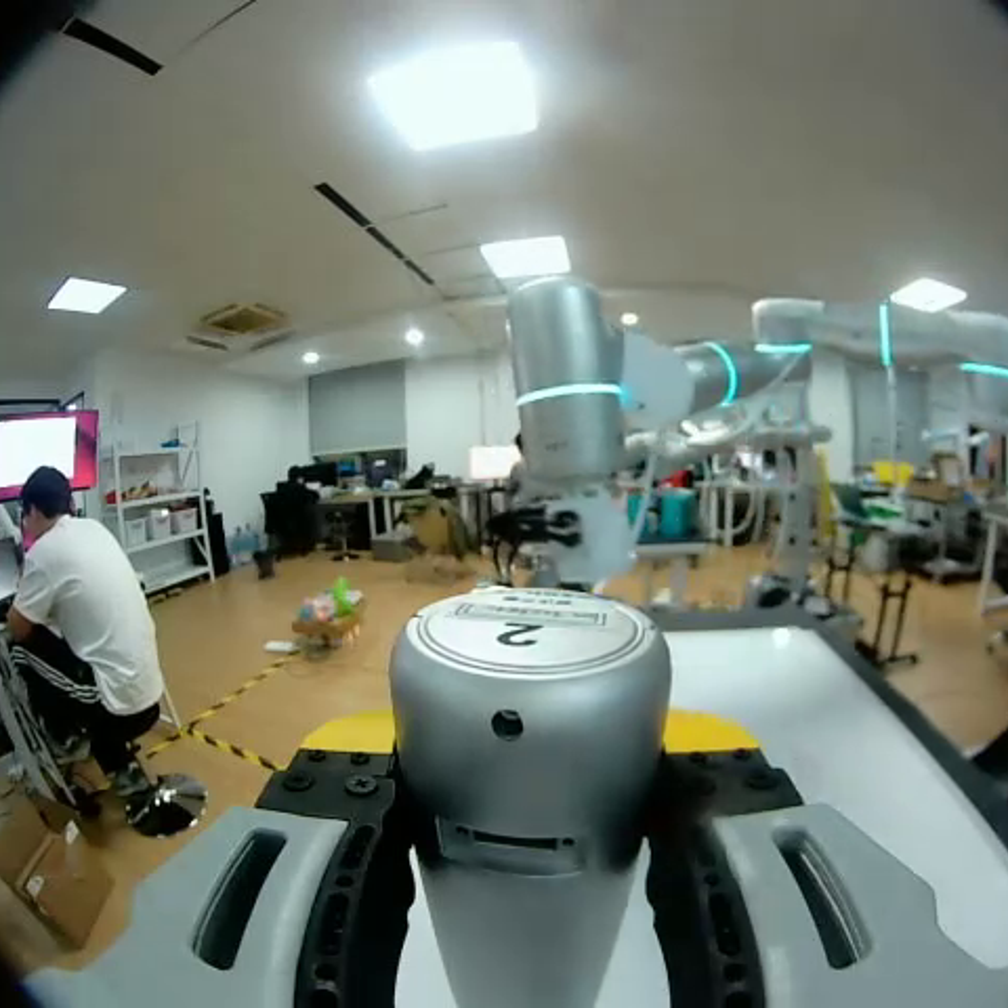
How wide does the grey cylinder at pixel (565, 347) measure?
About 98 millimetres.
